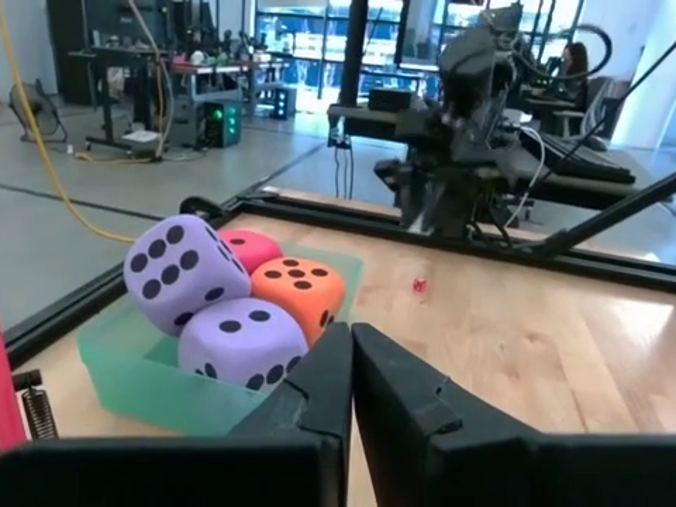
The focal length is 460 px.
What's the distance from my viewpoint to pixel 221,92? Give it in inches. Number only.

172.6

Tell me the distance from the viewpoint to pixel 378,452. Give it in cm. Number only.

8.3

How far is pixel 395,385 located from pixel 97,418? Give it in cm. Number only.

36.2

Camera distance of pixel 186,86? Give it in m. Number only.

4.104

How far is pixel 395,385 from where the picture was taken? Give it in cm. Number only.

7.4

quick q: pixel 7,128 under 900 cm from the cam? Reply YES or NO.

YES

